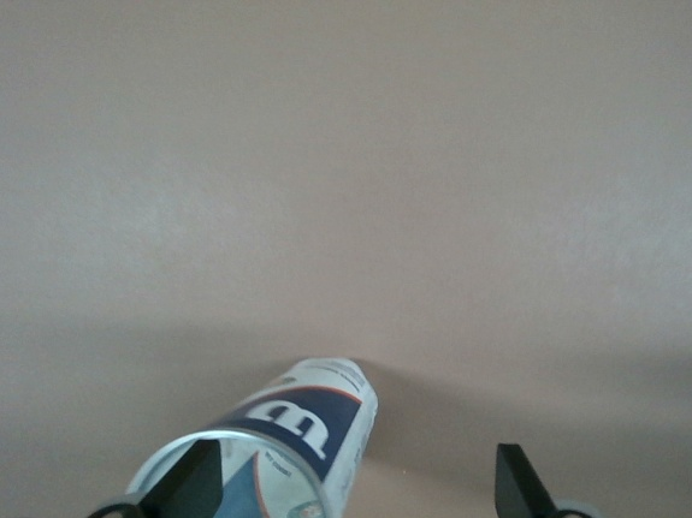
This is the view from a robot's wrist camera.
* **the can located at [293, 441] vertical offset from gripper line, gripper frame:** up by 0.4 inches
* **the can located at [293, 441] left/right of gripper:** left
